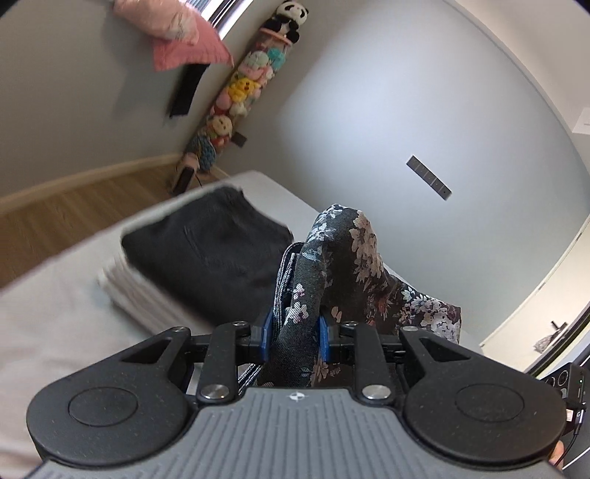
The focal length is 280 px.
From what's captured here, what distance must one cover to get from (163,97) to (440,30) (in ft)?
6.598

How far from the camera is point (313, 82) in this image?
175.1cm

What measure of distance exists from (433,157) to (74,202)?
2256 mm

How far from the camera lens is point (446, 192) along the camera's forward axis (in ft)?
6.073

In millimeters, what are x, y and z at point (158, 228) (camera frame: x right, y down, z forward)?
(-195, -23, 352)

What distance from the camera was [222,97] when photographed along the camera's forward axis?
1696mm

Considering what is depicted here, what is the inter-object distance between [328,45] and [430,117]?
0.920m

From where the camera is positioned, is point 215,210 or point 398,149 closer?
point 215,210

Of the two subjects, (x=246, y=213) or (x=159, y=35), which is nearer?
(x=246, y=213)

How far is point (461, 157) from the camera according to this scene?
173.1cm

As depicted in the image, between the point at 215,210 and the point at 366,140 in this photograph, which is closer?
the point at 215,210

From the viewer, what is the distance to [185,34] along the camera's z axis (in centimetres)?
82.4

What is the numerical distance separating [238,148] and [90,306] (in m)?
1.925

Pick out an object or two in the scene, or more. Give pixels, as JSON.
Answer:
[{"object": "dark floral garment", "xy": [346, 258]}, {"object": "white bed", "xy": [55, 313]}]

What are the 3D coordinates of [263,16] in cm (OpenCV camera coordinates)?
(-23.3, -156.2, 137.5)

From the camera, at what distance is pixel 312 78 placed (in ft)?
5.706

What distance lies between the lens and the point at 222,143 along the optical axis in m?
1.877

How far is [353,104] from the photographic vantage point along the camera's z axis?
5.785 feet
